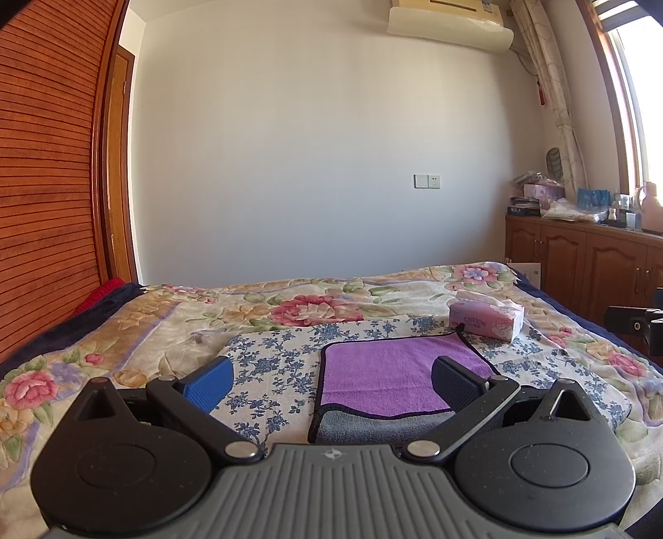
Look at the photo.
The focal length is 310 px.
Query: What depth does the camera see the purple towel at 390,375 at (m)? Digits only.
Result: 0.471
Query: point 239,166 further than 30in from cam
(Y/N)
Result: Y
